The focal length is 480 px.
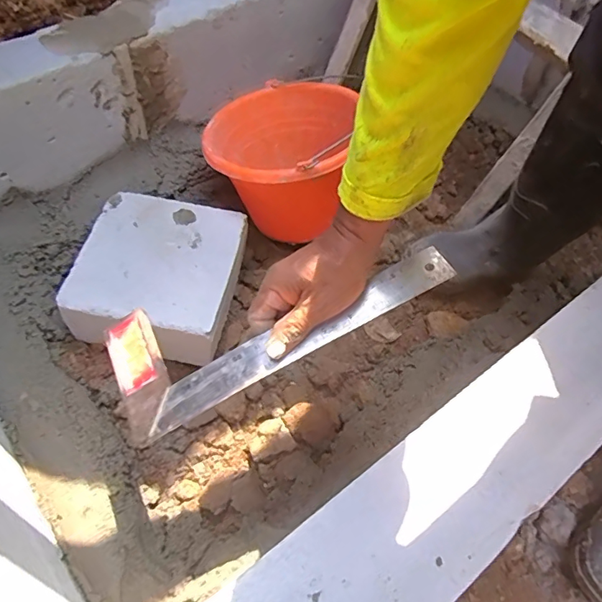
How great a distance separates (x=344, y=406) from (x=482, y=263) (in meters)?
0.299

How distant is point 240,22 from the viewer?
29.46 inches

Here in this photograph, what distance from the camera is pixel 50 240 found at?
2.313 ft

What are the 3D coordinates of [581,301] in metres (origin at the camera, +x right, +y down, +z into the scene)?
(0.279, 0.001, 0.478)

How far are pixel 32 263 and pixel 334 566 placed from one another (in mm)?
591

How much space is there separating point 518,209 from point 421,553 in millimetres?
478

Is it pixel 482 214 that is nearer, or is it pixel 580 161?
pixel 580 161

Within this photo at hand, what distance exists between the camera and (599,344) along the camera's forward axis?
1.455 feet

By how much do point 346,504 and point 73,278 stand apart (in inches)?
17.20

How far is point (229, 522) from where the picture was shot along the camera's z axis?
556 millimetres

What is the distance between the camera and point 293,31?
824 mm

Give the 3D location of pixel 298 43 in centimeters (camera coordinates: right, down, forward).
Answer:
(-0.4, -45.6, 85.1)

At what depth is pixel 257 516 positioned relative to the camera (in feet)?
1.835

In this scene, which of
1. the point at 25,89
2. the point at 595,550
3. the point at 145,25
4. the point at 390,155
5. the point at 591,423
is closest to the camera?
the point at 390,155

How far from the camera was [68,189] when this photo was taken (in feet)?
2.378

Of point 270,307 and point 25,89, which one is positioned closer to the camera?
point 270,307

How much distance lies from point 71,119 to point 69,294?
264mm

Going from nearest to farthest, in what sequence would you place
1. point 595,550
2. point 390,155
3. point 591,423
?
point 390,155 → point 591,423 → point 595,550

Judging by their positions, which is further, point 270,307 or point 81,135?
point 81,135

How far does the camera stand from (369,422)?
0.617 metres

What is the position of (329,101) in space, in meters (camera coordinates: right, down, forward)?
(0.046, -0.322, 0.777)

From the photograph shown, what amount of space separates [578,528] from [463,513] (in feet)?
0.997

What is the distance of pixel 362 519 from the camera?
349 millimetres
